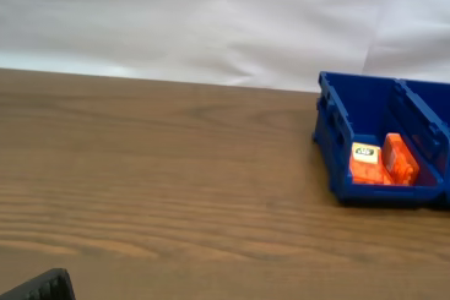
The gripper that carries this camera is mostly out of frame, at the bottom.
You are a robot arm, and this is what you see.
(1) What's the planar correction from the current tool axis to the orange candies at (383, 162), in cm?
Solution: right by 11.3 centimetres and down by 12.4 centimetres
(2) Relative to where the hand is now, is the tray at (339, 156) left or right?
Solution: right
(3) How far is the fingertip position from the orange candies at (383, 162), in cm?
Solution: roughly 35.0 centimetres
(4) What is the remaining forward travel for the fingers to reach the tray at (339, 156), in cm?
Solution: roughly 28.4 centimetres
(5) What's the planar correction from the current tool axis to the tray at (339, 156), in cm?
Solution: right by 6.2 centimetres and down by 10.7 centimetres
